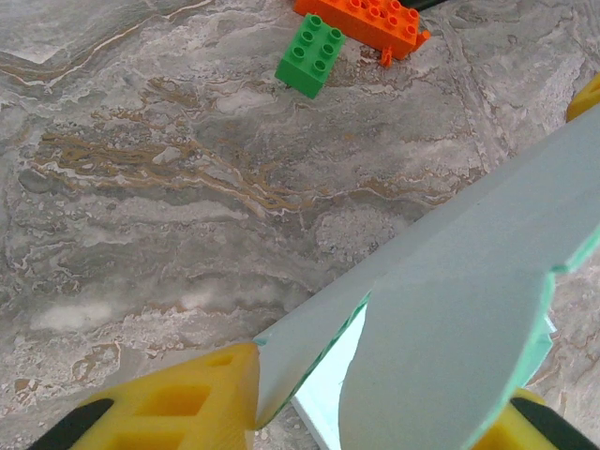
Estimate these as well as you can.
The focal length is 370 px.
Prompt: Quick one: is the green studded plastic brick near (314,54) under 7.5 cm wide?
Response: yes

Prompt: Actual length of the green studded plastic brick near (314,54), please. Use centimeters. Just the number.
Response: 5.0

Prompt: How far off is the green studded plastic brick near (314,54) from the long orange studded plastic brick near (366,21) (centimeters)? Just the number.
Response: 6.0

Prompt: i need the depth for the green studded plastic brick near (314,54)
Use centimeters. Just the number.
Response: 24.5

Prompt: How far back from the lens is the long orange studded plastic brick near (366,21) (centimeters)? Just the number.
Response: 27.1

